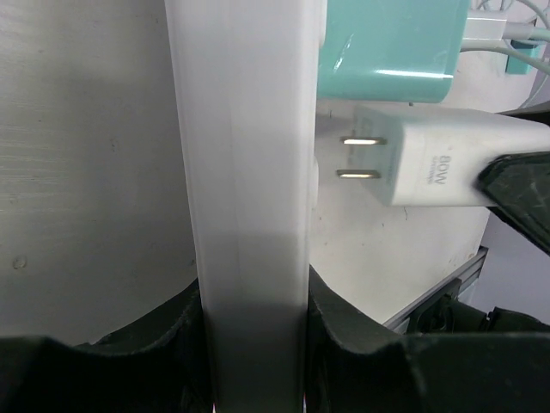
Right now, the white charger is seventy-eight millimetres from the gripper tips.
